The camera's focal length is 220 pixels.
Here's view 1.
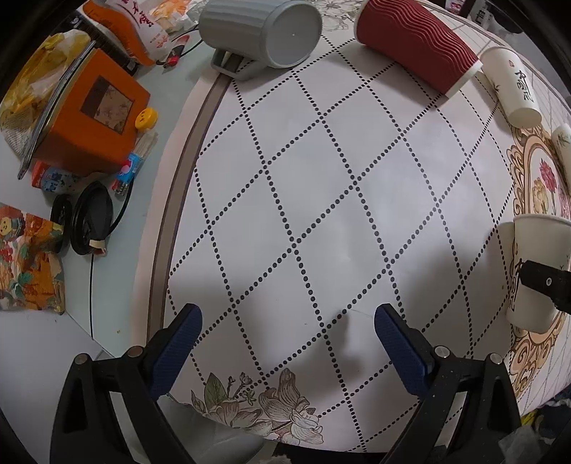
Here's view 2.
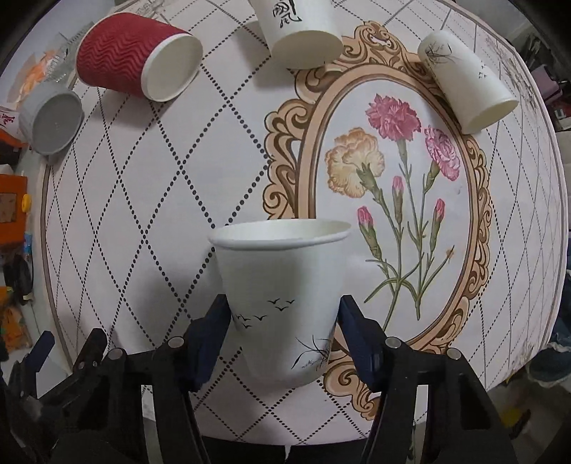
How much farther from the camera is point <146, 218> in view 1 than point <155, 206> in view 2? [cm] 3.4 centimetres
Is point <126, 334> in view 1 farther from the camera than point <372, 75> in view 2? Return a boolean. true
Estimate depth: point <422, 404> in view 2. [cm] 15.7 centimetres
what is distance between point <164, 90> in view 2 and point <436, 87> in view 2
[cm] 24.5 centimetres
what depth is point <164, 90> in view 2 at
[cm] 12.4 centimetres
